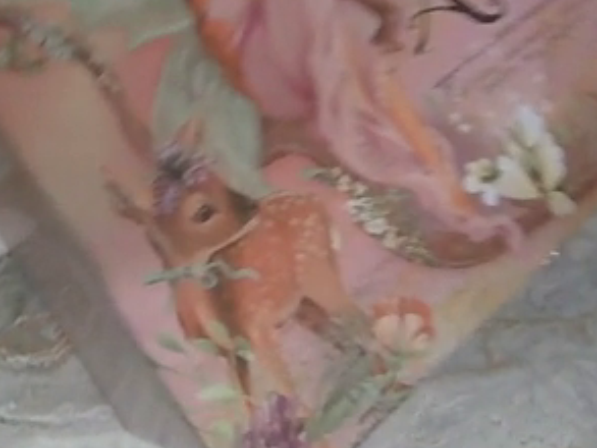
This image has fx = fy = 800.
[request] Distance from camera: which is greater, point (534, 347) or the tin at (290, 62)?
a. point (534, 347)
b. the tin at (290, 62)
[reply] a
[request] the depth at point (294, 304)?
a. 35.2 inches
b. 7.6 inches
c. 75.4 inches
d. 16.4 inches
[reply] b
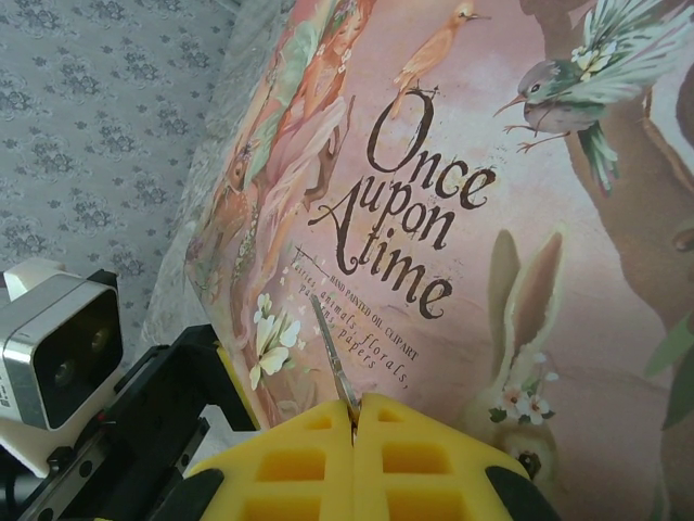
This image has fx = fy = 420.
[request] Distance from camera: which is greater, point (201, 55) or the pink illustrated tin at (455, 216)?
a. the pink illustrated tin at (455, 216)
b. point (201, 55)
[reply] b
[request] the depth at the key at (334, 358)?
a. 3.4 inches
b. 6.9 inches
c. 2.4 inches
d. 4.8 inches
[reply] d
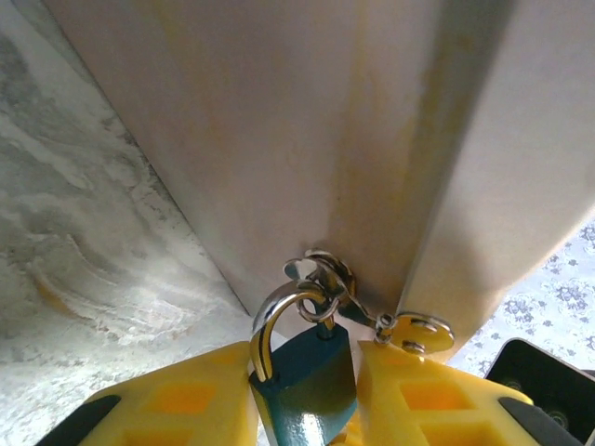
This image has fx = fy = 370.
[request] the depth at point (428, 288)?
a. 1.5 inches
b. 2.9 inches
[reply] b
